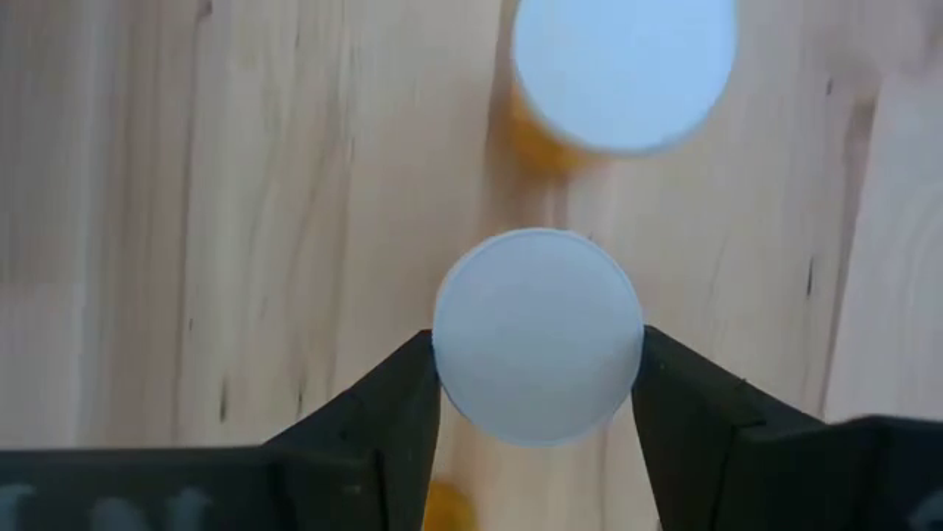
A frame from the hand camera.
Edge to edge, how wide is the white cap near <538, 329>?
That'd be about 4.1 centimetres.

